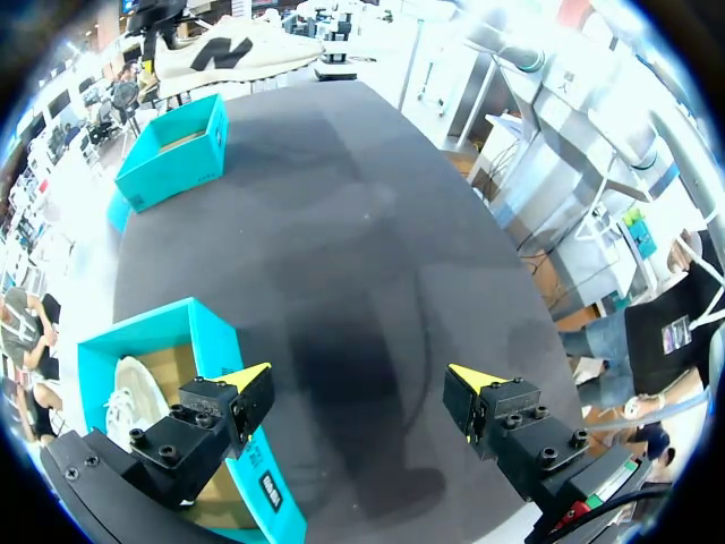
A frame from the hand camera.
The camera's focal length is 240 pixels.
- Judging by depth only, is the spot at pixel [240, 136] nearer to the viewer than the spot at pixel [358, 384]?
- no
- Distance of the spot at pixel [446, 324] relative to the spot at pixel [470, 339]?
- 5.6 centimeters
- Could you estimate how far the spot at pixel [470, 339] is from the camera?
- 39.8 centimeters
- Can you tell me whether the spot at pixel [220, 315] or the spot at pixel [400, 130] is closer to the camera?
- the spot at pixel [220, 315]
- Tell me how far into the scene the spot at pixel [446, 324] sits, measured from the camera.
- 40.7 centimeters
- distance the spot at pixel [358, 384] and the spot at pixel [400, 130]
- 75.0 centimeters
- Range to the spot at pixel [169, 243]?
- 41.4 centimeters
